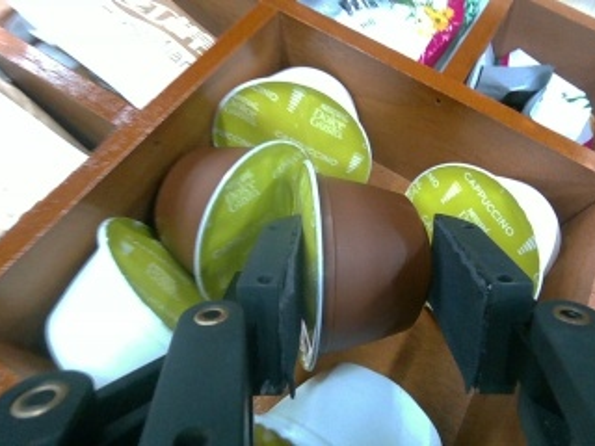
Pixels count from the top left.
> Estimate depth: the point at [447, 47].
14.5 centimeters
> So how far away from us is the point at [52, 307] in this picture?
10.9 centimeters
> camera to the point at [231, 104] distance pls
12.6 centimeters
